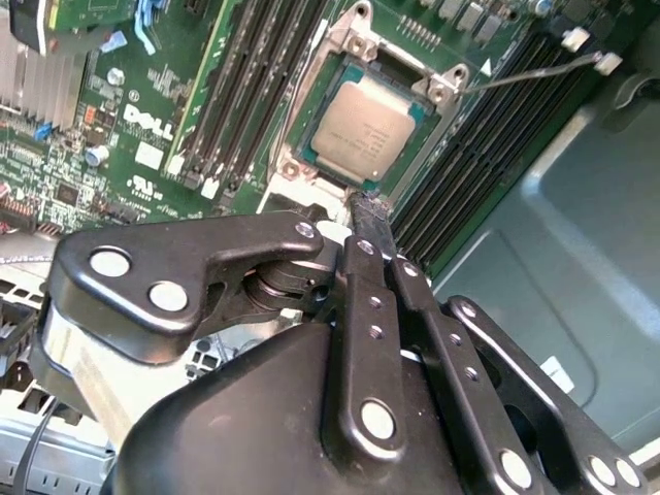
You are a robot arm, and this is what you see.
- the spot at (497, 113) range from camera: 8.1 inches.
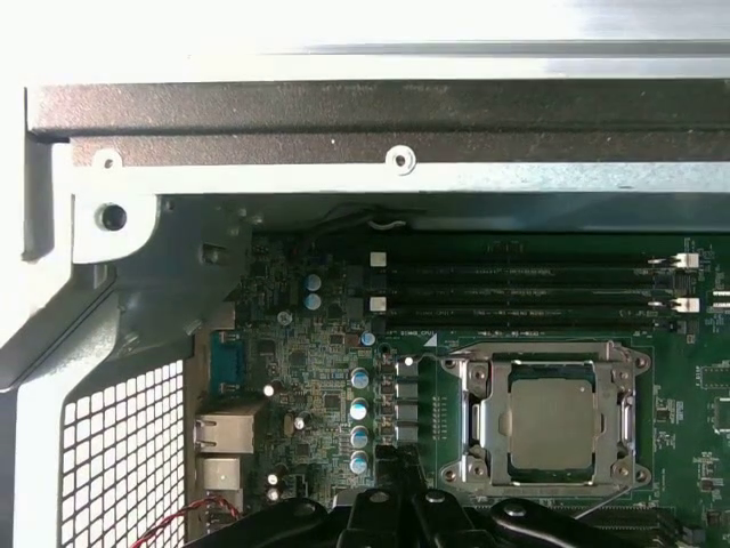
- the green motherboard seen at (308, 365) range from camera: 8.8 inches.
